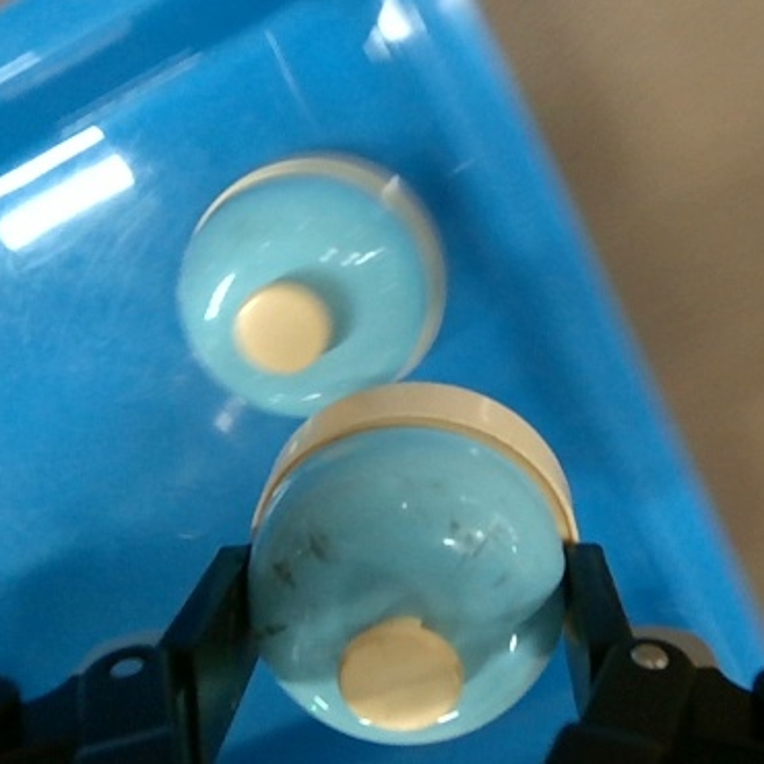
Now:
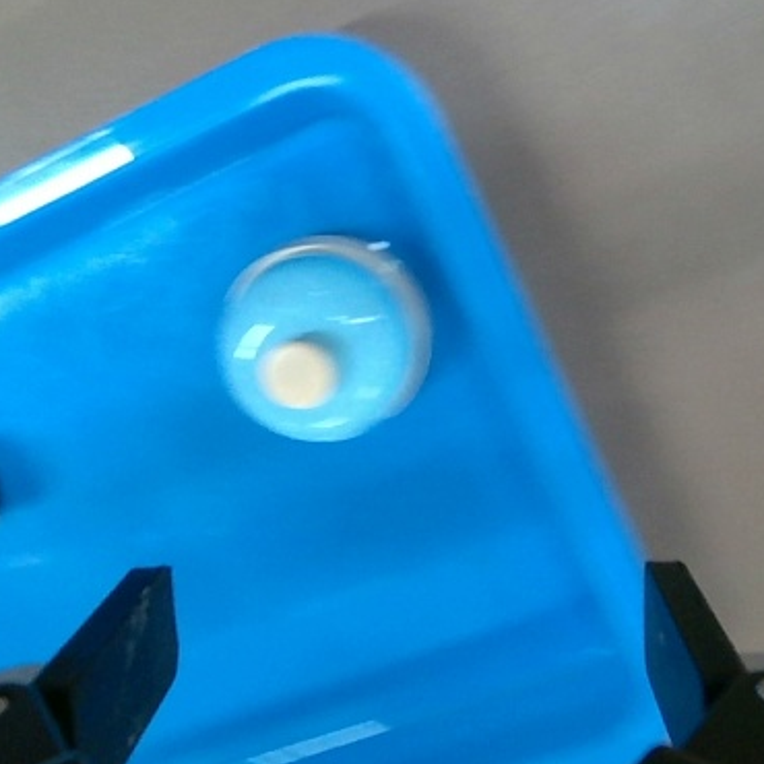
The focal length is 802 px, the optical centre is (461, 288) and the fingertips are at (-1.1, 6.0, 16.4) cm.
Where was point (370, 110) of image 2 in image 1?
out of view
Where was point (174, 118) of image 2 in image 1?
out of view
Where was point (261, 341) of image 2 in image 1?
[233, 290]
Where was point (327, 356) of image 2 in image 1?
[316, 303]
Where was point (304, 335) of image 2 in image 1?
[287, 276]
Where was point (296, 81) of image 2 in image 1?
out of view
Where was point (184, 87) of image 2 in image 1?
out of view
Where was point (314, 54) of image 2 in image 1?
out of view
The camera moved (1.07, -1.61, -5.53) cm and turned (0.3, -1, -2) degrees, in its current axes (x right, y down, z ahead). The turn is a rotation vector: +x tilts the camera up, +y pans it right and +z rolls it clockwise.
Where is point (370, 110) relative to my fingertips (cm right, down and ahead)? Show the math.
In image 1: out of view, so can't triangulate
Depth by eye ≈ 21.4 cm
Right of the camera = (x − centre x) × depth ÷ focal length = (370 − 461) × 21.4 ÷ 802 = -2.4 cm
Down from the camera = (y − centre y) × depth ÷ focal length = (110 − 288) × 21.4 ÷ 802 = -4.7 cm
From the fingertips = (right, down, depth) − fingertips = (-2.4, -4.7, 21.4) − (-1.1, 6.0, 16.4) = (-1.3, -10.7, 5.0) cm
If I closed now, would that point be between the fingertips? no
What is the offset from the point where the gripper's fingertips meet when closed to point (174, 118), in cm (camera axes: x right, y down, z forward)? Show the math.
In image 1: out of view, so can't triangulate
Depth by eye ≈ 21.6 cm
Right of the camera = (x − centre x) × depth ÷ focal length = (174 − 461) × 21.6 ÷ 802 = -7.7 cm
Down from the camera = (y − centre y) × depth ÷ focal length = (118 − 288) × 21.6 ÷ 802 = -4.6 cm
From the fingertips = (right, down, depth) − fingertips = (-7.7, -4.6, 21.6) − (-1.1, 6.0, 16.4) = (-6.6, -10.6, 5.2) cm
If I closed now, would that point be between the fingertips? no
